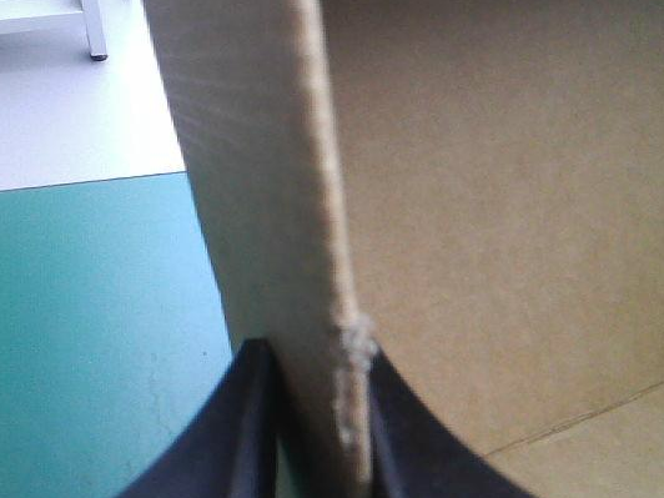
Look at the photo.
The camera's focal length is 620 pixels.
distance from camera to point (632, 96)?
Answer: 21.0 cm.
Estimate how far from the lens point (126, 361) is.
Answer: 42.8 cm.
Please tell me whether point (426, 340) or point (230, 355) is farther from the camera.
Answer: Point (230, 355).
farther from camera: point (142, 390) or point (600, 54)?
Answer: Point (142, 390).
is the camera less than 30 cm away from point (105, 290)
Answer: No.
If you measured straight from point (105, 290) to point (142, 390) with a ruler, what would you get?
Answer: 8.5 cm.
